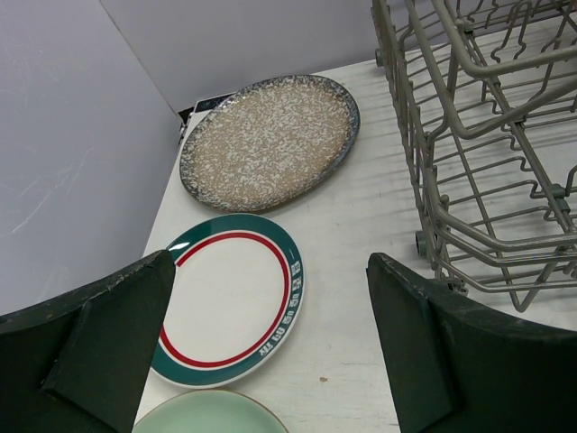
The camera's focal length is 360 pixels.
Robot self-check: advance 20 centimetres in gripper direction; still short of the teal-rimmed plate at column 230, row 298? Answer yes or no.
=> no
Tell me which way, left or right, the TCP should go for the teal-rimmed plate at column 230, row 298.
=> left
